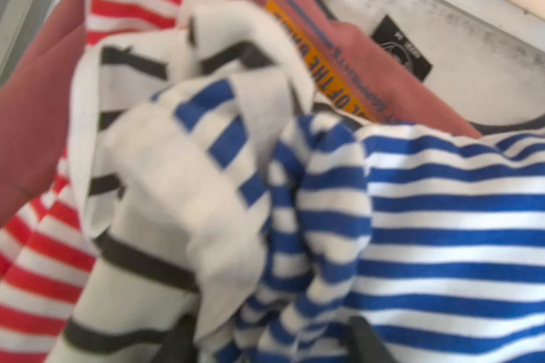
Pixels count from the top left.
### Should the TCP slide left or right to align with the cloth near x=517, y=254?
Right

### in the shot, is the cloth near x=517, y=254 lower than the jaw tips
No

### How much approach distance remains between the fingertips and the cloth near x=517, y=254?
1.2 centimeters

